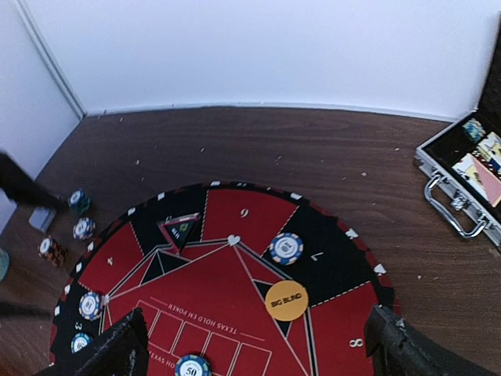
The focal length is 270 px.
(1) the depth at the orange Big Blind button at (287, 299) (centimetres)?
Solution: 28.0 centimetres.
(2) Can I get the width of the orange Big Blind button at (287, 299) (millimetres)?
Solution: 49 millimetres
